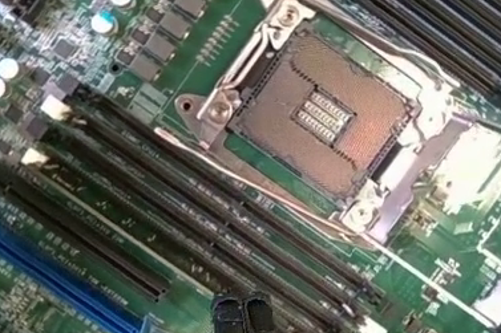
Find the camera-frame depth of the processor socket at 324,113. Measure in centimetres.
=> 21.0
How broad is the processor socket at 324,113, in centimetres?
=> 5.8
